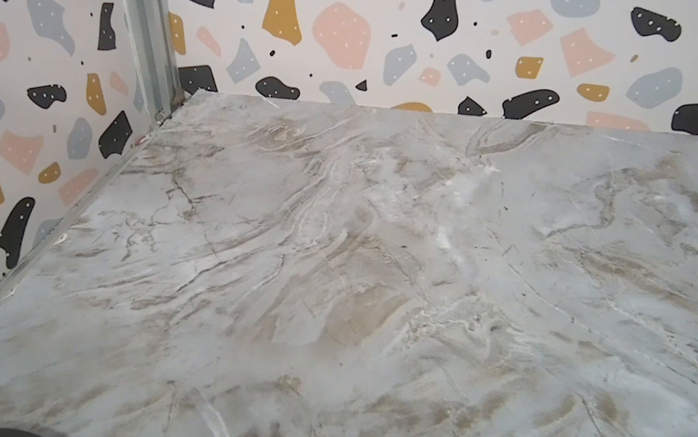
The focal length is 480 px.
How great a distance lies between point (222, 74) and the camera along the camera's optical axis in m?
0.519

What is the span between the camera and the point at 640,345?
27.5cm

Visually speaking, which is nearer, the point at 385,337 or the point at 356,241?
the point at 385,337

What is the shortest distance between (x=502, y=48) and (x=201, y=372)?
38.5 cm

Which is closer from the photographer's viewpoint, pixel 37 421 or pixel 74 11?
pixel 37 421

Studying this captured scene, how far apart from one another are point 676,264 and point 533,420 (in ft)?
0.523

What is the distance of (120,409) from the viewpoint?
215 mm

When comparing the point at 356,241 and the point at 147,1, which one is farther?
the point at 147,1

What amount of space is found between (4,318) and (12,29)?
21.0 cm

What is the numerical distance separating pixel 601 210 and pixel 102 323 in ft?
1.118

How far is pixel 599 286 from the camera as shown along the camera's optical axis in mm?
308

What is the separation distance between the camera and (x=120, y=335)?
0.814 feet

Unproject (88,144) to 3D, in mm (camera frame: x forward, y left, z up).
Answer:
(424, 251, 66)

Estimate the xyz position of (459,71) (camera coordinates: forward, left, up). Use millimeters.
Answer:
(487, -101, 131)

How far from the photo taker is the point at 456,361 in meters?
0.256

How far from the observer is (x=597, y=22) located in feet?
1.481

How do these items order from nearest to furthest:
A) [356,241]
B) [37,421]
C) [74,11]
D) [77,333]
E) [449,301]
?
[37,421] → [77,333] → [449,301] → [356,241] → [74,11]

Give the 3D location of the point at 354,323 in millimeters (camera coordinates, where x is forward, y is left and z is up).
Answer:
(269, -1, -56)

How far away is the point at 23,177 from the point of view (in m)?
0.349

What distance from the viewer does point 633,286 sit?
12.22 inches

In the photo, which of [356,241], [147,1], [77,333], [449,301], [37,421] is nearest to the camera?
[37,421]

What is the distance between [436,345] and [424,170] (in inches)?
6.67

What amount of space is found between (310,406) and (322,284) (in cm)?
7.9
